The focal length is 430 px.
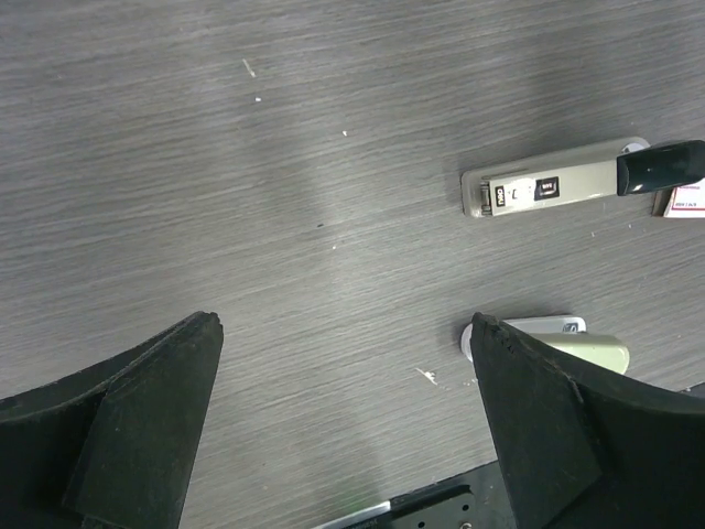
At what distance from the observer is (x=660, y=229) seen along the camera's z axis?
34.8 centimetres

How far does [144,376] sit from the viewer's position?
3.68 inches

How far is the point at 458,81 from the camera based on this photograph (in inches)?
11.06

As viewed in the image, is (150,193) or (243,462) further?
(243,462)

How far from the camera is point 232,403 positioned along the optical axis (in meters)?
0.30

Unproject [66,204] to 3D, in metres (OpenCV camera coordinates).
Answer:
(-0.165, -0.036, 0.246)

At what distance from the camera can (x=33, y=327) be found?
25.7cm

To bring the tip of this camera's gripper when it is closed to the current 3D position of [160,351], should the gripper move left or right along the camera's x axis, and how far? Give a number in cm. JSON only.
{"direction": "left", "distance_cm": 4.3}

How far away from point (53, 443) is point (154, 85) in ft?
0.75

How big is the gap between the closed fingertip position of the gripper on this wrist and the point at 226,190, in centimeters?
15.1

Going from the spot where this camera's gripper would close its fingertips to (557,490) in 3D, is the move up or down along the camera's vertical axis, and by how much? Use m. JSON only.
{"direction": "down", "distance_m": 0.028}

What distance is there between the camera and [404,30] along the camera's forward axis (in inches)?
10.46

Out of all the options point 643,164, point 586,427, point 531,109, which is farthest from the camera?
point 531,109

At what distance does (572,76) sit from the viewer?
298mm

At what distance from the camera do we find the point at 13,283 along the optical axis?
0.25 metres

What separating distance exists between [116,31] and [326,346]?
0.23 m

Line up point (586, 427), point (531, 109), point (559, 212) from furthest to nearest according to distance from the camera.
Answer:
1. point (559, 212)
2. point (531, 109)
3. point (586, 427)

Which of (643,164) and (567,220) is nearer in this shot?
(643,164)

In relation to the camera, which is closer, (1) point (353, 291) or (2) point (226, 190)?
(2) point (226, 190)

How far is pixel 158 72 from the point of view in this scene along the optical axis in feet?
0.79

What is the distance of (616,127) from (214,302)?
0.31m

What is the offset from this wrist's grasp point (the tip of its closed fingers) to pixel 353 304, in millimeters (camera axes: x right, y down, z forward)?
(3, 8, 152)

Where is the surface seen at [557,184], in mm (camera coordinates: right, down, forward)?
(127, -51, 268)

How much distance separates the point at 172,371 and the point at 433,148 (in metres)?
0.23

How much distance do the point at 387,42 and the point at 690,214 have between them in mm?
272

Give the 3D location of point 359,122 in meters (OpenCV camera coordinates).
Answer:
(0.004, -0.091, 0.273)

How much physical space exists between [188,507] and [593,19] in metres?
0.45
